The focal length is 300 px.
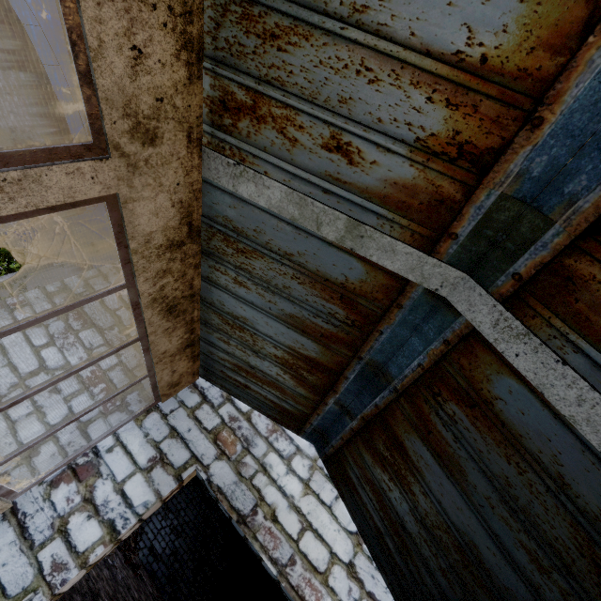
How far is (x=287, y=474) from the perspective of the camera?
3.71 metres

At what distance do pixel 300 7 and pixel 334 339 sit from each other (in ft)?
6.72

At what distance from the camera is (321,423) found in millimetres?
3557

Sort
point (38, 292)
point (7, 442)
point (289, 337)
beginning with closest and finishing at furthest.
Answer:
point (289, 337), point (7, 442), point (38, 292)

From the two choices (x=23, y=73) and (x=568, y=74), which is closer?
(x=568, y=74)

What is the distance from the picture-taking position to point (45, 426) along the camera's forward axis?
3410 mm

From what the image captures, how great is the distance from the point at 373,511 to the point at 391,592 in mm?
924

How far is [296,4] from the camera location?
1.31 meters

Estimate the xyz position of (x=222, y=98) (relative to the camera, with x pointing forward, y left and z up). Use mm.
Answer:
(1703, 444, 1147)

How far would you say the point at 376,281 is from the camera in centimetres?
201

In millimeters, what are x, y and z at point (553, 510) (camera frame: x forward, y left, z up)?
(1614, -1360, -1127)

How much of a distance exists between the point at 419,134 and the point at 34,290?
18.0ft

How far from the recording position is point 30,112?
2470 inches

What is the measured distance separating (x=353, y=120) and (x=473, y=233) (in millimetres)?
846

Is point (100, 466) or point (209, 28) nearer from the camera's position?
point (209, 28)

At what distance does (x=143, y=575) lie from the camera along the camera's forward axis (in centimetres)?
1398

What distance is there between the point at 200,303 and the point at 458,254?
7.84ft

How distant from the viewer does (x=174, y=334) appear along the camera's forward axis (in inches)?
121

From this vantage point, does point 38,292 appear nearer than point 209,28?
No

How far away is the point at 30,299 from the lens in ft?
14.3

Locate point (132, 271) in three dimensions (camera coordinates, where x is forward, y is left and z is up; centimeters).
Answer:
(221, 123, 21)

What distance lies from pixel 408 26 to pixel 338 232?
0.98 meters

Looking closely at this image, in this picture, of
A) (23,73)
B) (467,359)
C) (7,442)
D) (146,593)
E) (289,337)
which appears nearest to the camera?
(467,359)
